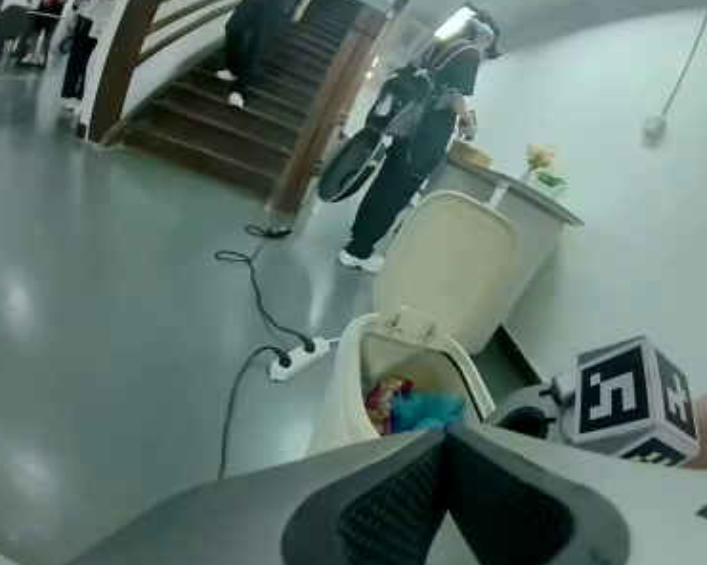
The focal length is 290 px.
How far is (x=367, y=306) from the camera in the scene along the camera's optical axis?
4.420 ft

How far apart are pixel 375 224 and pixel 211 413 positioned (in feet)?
3.953

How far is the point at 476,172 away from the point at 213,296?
134.4 centimetres

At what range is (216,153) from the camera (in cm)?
208.5

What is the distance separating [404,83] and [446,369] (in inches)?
56.23

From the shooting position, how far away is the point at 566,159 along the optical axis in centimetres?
126.5

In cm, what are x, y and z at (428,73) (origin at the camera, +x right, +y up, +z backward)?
(31.4, 106.5, -122.7)

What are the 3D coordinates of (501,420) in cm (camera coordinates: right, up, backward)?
(13.4, -13.7, -23.4)

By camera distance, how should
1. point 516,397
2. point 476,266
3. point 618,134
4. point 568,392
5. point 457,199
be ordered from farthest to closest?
point 618,134
point 476,266
point 457,199
point 516,397
point 568,392

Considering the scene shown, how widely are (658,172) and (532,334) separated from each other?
3.230 ft

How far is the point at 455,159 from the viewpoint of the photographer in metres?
1.501

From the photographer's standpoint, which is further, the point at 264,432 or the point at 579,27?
the point at 579,27

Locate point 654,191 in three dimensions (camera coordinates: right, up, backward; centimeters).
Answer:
(118.1, 38.8, -70.9)

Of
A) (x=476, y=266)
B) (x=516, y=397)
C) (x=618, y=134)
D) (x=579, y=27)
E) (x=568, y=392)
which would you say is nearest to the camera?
(x=568, y=392)

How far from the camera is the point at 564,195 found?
122.7 cm

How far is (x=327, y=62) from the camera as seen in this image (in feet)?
8.877

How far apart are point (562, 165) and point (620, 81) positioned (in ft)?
2.083

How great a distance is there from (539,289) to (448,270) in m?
1.155

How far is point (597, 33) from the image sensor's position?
113.7 centimetres

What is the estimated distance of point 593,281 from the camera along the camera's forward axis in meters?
0.945

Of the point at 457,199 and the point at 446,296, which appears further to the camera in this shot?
the point at 446,296

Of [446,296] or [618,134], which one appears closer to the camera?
[446,296]

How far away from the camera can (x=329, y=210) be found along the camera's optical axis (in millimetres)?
2357
